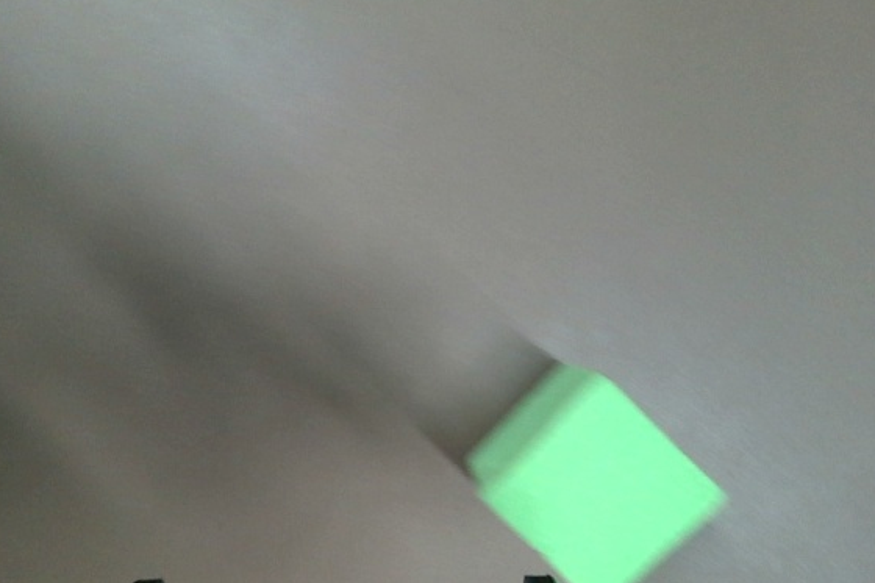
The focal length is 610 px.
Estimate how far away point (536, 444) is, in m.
0.220
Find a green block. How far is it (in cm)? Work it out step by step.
Pixel: (578, 472)
Endpoints: (531, 544), (652, 424)
Apparent size = sqrt((652 - 531)**2 + (544 - 424)**2) = 170 px
Real size ~ 6.0 cm
Distance from the camera = focal length * real size / apparent size = 610 * 6.0 / 170 = 21.5 cm
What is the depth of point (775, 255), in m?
0.256
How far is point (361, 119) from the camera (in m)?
0.272
